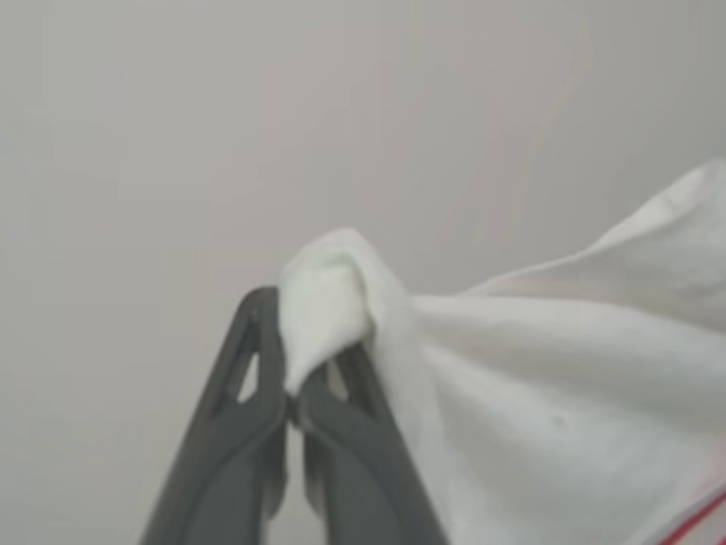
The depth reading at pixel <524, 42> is 0.41 meters.
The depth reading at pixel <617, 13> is 0.41 meters.
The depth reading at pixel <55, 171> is 0.36 meters.
